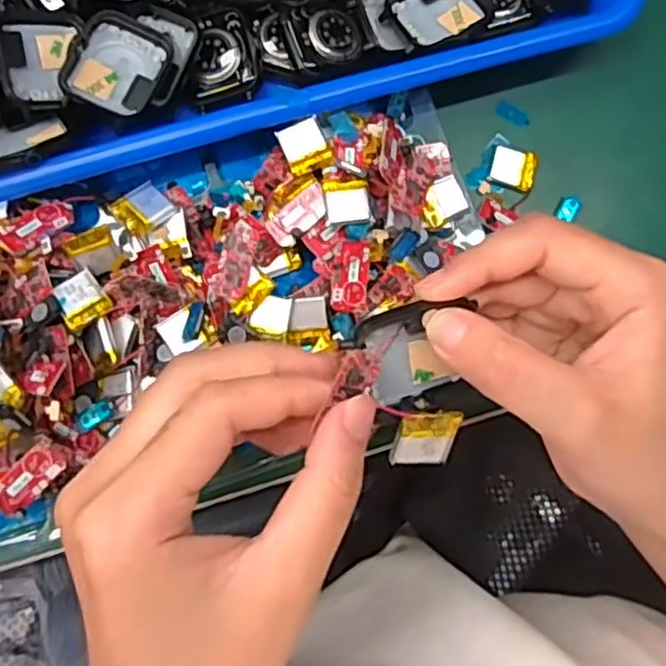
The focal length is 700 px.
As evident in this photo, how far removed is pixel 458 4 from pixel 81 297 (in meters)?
0.206

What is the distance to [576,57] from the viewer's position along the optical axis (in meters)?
0.329

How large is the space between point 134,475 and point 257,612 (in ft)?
0.158

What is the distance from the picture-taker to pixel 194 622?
199 millimetres

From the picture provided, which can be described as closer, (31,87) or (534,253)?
(534,253)

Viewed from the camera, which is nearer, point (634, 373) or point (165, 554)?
point (165, 554)

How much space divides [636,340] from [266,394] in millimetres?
116

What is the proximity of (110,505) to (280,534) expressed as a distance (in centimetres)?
4.6

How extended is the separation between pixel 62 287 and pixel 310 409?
123 millimetres

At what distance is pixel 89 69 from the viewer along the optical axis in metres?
0.270

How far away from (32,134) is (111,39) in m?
0.051

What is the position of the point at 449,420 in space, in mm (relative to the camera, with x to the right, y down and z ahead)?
(37, 25, 235)

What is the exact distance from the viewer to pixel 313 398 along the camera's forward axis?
0.214 meters

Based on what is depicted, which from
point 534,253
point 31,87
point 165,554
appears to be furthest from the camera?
point 31,87

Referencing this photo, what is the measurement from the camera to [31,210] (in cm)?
28.2

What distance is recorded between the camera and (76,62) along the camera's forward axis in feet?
0.872

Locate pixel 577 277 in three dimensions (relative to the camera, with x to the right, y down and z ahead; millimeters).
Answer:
(76, -20, 221)

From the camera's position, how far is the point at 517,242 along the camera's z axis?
21.8 cm

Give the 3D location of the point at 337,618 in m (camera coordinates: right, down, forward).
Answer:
(0.002, 0.127, 0.363)

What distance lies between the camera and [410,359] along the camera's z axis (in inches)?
9.38

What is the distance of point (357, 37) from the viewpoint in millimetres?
290

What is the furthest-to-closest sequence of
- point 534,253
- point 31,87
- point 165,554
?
point 31,87 → point 534,253 → point 165,554
